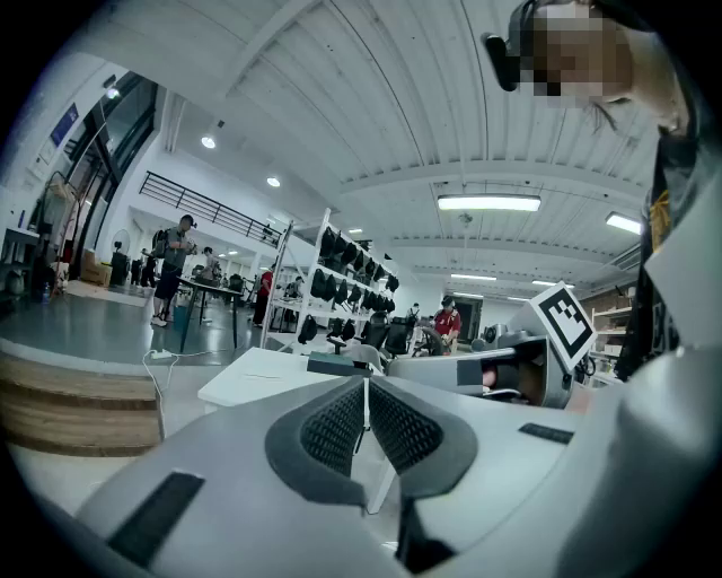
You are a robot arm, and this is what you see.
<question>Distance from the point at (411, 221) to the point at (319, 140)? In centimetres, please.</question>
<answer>207.2</answer>
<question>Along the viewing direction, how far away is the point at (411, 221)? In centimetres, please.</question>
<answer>303.4</answer>
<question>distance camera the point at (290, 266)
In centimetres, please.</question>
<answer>178.7</answer>
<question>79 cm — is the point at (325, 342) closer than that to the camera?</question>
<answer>Nope</answer>
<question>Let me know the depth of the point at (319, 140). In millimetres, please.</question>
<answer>1582</answer>
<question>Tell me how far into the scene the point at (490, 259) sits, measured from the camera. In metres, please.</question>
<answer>3.542</answer>
